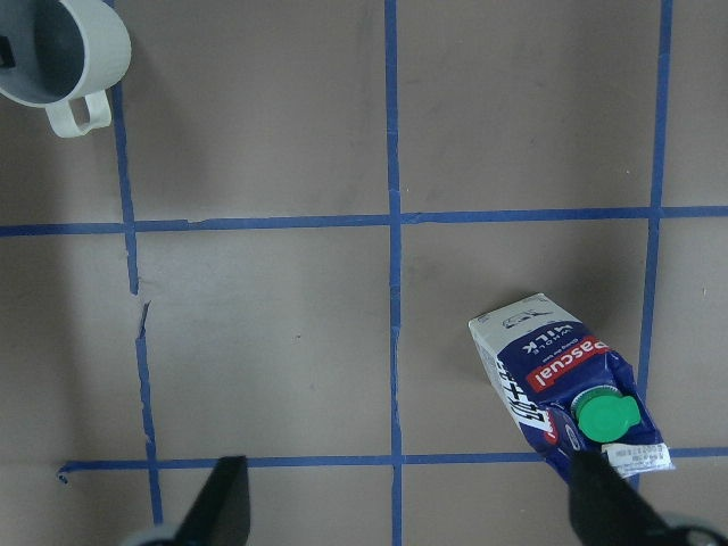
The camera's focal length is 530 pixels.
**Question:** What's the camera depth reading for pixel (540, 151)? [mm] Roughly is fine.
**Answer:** 467 mm

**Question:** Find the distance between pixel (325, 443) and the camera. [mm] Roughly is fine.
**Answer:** 520 mm

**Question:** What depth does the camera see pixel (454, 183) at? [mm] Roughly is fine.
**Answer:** 473 mm

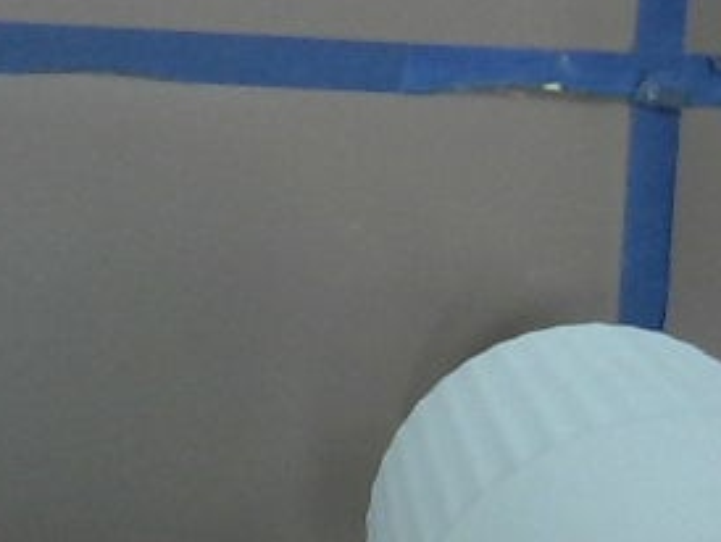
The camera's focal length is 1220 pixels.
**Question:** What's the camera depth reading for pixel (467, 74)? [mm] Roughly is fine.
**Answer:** 237 mm

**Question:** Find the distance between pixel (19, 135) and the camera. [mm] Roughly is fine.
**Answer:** 228 mm

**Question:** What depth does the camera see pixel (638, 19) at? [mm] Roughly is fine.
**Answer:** 241 mm

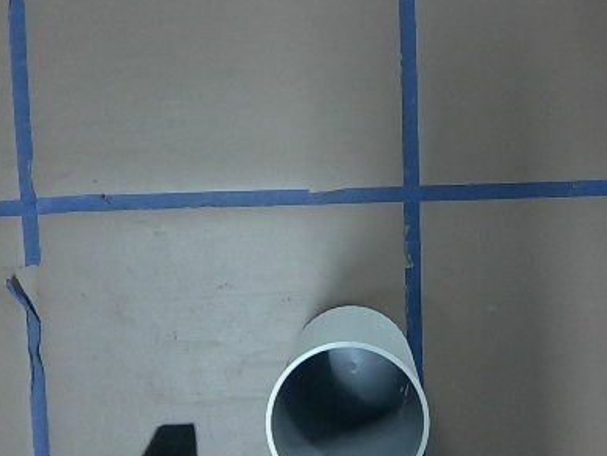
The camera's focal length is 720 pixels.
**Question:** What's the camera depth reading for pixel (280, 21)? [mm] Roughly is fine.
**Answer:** 442 mm

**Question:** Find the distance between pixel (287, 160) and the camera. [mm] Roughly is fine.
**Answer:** 453 mm

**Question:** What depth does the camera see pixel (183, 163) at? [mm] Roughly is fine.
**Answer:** 459 mm

